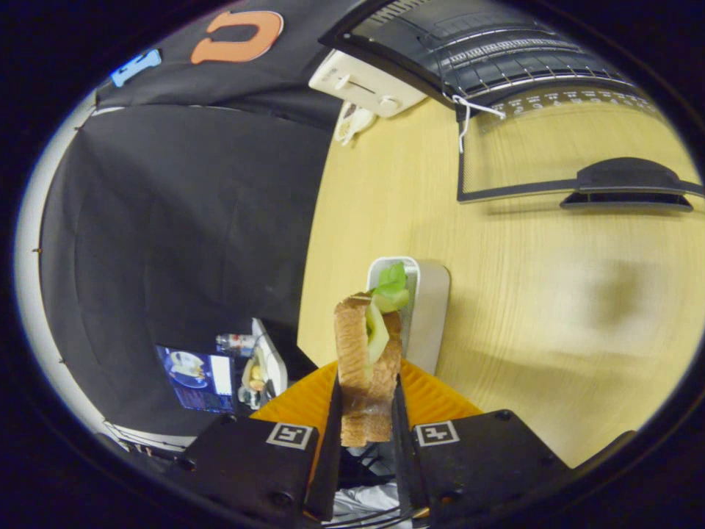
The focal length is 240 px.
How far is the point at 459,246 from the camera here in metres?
0.20

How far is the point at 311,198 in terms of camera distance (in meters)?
0.80

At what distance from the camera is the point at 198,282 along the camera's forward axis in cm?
69.4

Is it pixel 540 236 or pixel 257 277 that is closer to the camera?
pixel 540 236

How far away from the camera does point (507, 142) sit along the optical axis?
0.529ft

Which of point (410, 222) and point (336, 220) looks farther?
point (336, 220)

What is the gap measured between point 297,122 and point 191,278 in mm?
726

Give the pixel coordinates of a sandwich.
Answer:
[367, 367]

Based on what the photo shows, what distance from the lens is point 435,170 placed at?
0.803 ft

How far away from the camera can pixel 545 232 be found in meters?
0.13

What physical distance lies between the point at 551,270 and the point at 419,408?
140 millimetres

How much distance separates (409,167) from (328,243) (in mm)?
233

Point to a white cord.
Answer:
(468, 106)

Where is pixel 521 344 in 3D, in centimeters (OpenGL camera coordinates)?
(12.4, -6.9, -13.2)

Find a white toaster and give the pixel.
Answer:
(364, 81)

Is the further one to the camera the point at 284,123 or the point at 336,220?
the point at 284,123

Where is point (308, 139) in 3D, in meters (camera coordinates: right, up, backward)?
(-0.166, 0.516, -0.735)

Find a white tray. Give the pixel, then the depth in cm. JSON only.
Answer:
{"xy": [427, 309], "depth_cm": 18.3}

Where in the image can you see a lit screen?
(197, 379)

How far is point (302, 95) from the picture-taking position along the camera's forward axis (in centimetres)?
53.8

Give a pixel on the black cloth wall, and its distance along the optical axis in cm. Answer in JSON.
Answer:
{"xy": [184, 220], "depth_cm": 63.1}

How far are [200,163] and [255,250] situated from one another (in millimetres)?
418

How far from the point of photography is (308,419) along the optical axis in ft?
0.24
